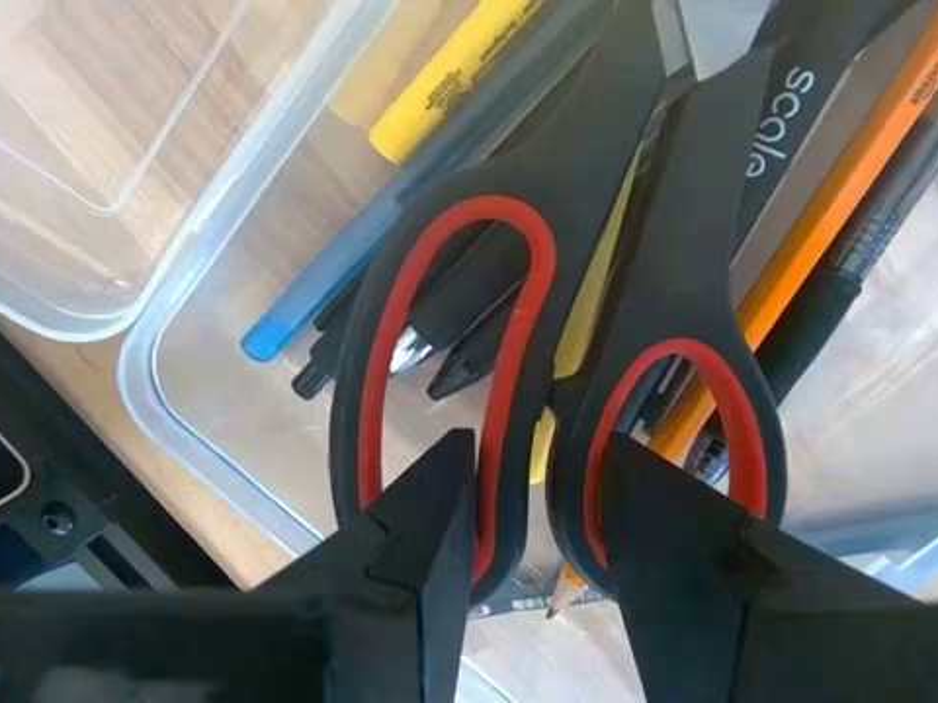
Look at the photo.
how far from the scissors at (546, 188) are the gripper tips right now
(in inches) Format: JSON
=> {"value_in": 1.8}
